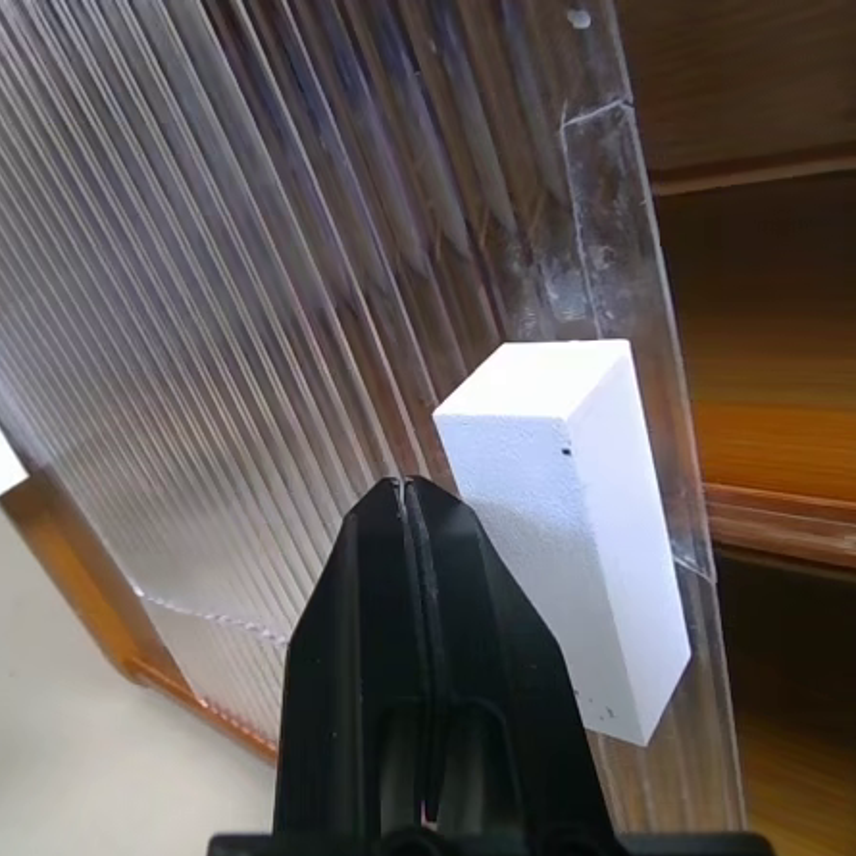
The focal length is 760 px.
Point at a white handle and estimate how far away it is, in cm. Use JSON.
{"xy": [583, 522], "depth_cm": 9.2}
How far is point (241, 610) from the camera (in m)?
0.233
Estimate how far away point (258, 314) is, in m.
0.154
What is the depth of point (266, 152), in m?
0.126
